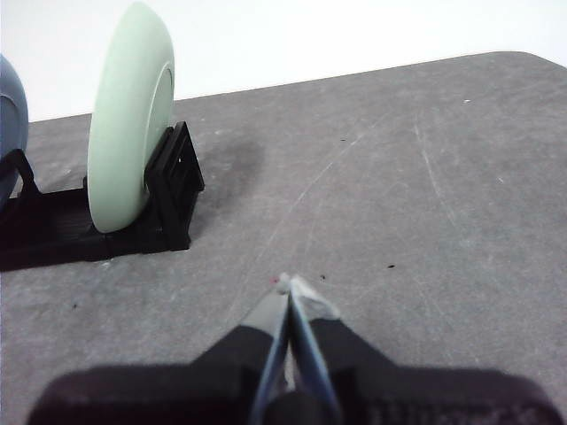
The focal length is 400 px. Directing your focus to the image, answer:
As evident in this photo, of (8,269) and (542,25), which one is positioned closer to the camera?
(8,269)

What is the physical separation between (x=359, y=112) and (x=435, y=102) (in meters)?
0.11

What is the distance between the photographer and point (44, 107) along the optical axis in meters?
0.75

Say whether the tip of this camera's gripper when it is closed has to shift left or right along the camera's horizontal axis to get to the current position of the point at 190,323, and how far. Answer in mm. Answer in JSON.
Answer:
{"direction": "left", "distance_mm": 71}

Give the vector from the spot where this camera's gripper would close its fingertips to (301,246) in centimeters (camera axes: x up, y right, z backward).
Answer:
(-0.4, 1.0, -20.6)

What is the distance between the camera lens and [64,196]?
0.44 m

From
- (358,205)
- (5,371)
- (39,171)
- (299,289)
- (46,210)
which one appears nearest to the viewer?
(299,289)

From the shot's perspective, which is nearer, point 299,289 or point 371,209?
point 299,289

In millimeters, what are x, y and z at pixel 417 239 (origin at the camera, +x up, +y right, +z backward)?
(-23, 104, -327)

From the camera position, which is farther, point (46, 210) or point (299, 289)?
point (46, 210)

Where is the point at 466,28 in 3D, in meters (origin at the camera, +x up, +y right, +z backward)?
(0.322, 0.309, -0.706)

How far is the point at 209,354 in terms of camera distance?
0.274 feet

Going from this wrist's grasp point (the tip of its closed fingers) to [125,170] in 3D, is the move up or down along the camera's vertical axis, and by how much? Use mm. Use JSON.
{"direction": "up", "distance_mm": 55}

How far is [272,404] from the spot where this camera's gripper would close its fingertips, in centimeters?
4.4

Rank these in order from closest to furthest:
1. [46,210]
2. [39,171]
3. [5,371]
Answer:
[5,371] → [46,210] → [39,171]

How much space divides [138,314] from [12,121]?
0.807ft

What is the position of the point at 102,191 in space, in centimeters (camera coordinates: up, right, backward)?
(1.4, -13.4, -28.5)

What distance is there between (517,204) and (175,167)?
0.992 feet

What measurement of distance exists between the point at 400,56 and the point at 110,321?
0.66 meters

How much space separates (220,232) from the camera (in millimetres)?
374

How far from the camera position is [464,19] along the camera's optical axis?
0.70 meters

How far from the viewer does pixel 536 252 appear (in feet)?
0.97

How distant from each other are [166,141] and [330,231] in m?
0.17

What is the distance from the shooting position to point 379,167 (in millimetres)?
434

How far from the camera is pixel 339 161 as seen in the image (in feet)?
1.51

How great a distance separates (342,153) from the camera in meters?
0.48

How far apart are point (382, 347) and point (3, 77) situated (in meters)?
0.39
